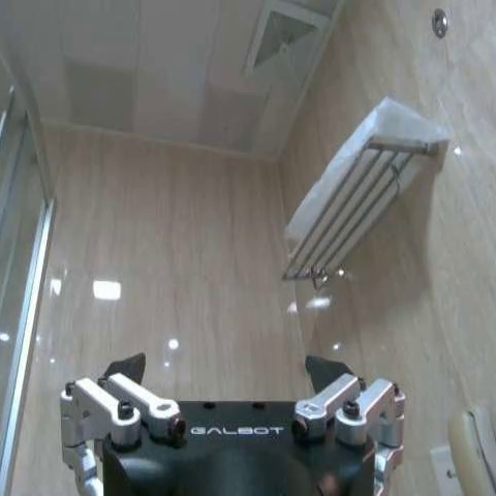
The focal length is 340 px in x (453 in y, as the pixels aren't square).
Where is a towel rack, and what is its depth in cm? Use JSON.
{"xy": [353, 196], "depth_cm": 96.6}
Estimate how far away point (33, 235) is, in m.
1.29
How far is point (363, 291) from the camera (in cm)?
110.4
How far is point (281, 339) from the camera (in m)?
1.42
